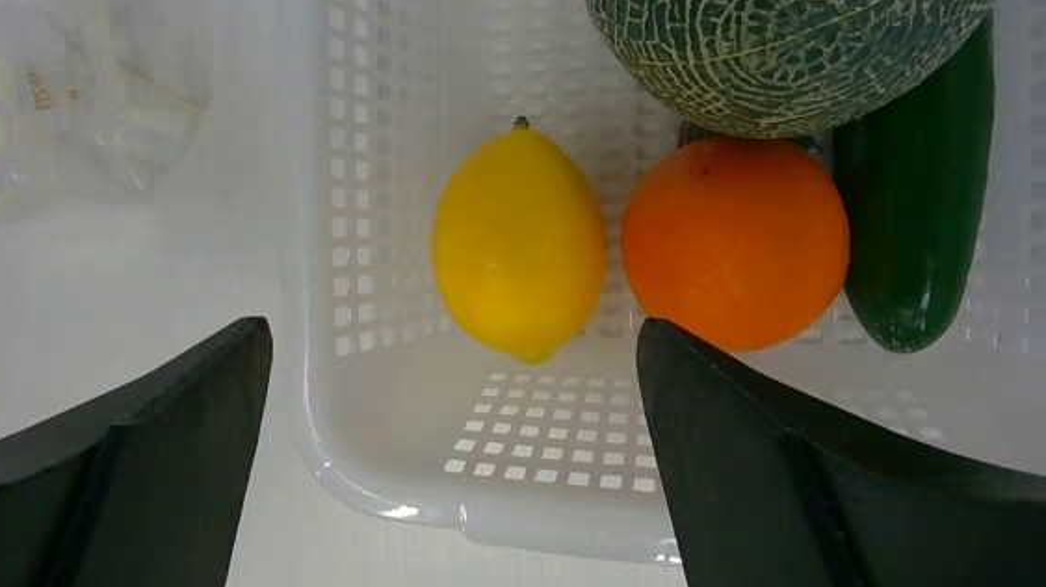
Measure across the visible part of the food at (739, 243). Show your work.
True size ≈ 7.2 cm
Edges: (623, 243), (848, 243)
Apparent size = 848 - 623 = 225 px
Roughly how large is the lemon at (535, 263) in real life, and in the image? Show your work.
True size ≈ 7.5 cm
Edges: (450, 177), (589, 317)
Apparent size = √((589 - 450)² + (317 - 177)²) = 197 px
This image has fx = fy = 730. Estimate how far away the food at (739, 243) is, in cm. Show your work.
Distance = focal length · true size / apparent size = 730 · 7.2 / 225 = 23.4 cm
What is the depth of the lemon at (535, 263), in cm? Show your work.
Distance = focal length · true size / apparent size = 730 · 7.5 / 197 = 27.8 cm
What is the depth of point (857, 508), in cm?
6.9
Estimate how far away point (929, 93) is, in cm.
23.5
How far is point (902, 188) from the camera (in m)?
0.238
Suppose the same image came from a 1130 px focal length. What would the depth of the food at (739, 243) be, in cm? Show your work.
Distance = focal length · true size / apparent size = 1130 · 7.2 / 225 = 36.2 cm
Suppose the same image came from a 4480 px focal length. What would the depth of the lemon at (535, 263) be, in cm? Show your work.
Distance = focal length · true size / apparent size = 4480 · 7.5 / 197 = 170.6 cm
